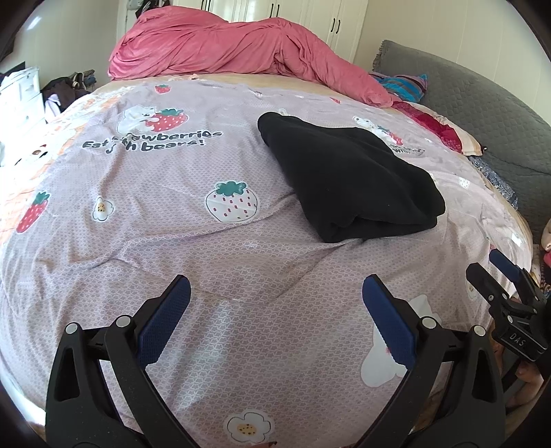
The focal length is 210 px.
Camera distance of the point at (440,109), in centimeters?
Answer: 102 cm
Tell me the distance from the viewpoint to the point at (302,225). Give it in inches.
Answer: 8 in
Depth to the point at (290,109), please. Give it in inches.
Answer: 19 in
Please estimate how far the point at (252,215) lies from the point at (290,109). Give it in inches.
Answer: 15 in
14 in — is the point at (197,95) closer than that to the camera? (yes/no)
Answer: no
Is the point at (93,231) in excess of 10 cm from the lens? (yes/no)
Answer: yes
